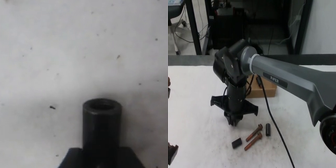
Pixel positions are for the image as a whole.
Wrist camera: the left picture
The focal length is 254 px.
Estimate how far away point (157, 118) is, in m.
0.12
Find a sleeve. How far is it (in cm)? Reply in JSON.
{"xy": [101, 119], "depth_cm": 10.7}
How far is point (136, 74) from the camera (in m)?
0.12
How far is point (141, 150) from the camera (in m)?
0.13
